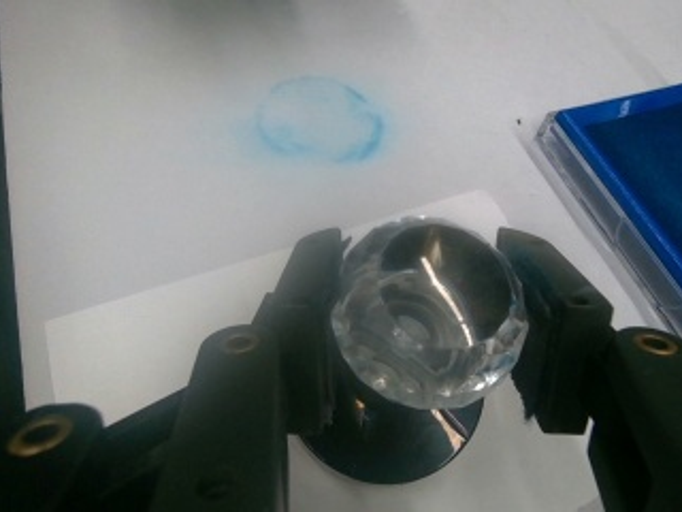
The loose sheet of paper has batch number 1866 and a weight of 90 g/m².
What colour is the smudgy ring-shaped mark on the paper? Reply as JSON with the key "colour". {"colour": "blue"}
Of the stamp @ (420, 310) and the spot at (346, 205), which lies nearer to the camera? The stamp @ (420, 310).
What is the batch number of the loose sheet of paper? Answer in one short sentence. The sheet's batch number is 1866.
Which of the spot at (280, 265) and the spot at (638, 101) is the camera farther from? The spot at (638, 101).
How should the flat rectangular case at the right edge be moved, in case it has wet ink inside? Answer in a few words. Hold the sides, keep it level.
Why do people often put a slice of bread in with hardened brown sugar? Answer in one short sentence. The sugar takes up moisture from the bread and softens.
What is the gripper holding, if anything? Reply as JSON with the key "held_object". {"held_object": "clear faceted knob with a shiny dark round base"}
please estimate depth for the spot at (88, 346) ~13.3 cm.
